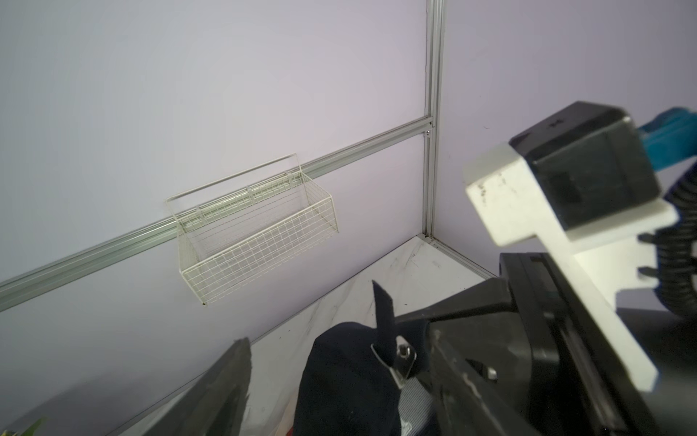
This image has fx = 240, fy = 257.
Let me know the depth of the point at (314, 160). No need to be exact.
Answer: 58 centimeters
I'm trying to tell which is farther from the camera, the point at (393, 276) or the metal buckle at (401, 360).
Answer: the point at (393, 276)
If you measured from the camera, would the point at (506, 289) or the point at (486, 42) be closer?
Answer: the point at (506, 289)
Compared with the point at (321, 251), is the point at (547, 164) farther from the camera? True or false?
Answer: false
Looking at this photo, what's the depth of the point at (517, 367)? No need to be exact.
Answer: 10 centimeters
